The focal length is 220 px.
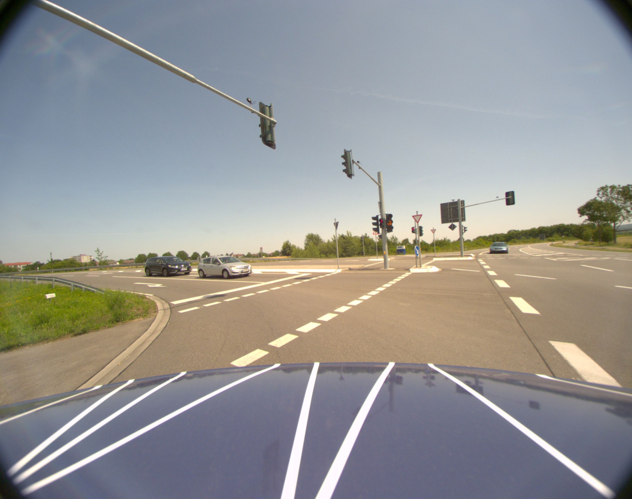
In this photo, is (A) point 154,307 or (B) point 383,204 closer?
(A) point 154,307

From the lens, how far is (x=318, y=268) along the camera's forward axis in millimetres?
18350

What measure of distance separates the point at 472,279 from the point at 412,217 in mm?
4865

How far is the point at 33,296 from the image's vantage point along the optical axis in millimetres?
12285

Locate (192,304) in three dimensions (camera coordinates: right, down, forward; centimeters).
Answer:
(-435, 183, 771)

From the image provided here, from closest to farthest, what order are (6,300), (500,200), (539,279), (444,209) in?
(539,279), (6,300), (500,200), (444,209)

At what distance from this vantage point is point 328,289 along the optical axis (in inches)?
363

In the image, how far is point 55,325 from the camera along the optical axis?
6.09m

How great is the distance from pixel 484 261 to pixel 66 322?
25.0 metres

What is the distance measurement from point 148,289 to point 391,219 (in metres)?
14.4

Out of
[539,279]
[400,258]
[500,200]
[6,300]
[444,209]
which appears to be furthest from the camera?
[400,258]

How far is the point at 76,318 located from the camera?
6.62 m

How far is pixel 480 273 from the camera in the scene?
1169 centimetres

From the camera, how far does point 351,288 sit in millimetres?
9165

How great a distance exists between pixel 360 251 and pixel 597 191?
159 ft

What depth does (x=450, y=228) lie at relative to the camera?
2415 cm

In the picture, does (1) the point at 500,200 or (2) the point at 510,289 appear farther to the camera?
(1) the point at 500,200

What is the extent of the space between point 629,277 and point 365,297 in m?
11.0

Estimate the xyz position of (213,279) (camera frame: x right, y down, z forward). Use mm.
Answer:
(-7053, 1846, 15134)

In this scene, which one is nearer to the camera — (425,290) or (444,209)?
(425,290)

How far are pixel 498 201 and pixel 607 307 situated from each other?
20235mm

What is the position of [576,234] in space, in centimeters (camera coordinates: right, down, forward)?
(8822, -614, 7561)

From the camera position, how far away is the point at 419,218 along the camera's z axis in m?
12.9
